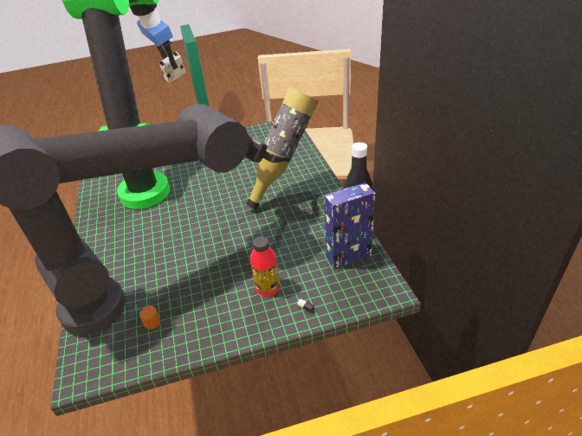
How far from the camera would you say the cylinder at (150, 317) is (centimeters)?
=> About 86.8cm from the camera.
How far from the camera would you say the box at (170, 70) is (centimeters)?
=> About 151.2cm from the camera.
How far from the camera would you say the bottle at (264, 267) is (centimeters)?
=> About 87.5cm from the camera.
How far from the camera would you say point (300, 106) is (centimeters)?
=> About 103.1cm from the camera.
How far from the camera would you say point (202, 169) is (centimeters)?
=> About 130.6cm from the camera.
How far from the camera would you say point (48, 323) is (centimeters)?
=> About 204.2cm from the camera.
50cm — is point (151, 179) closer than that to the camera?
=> No
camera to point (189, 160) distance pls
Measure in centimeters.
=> I'd say 83.1cm.
